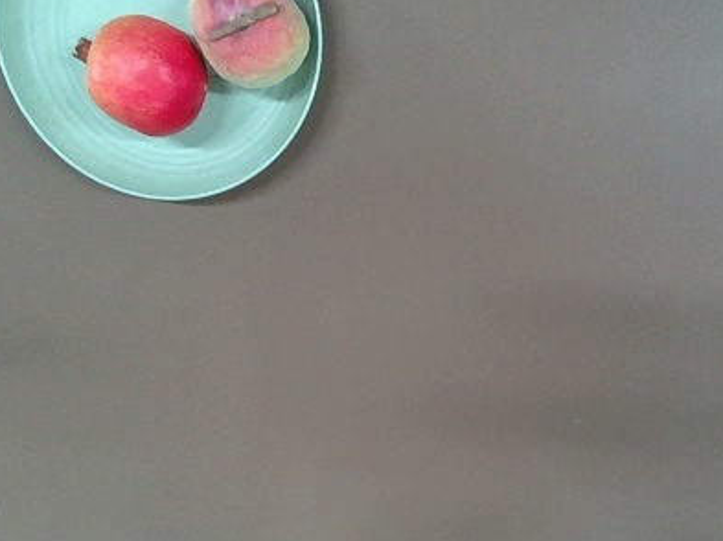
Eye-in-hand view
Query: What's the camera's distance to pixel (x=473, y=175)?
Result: Roughly 54.9 centimeters from the viewpoint.
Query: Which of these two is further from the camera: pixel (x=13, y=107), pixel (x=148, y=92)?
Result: Pixel (x=13, y=107), by depth.
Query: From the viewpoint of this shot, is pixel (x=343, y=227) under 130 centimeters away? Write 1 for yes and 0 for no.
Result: 1
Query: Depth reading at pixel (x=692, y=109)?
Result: Estimated at 53.3 centimeters.
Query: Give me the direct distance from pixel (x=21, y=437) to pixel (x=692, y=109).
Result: roughly 60.4 centimeters
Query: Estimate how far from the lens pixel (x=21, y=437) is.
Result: It's roughly 60.7 centimeters from the lens.
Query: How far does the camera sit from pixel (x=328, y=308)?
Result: Roughly 57.4 centimeters from the viewpoint.
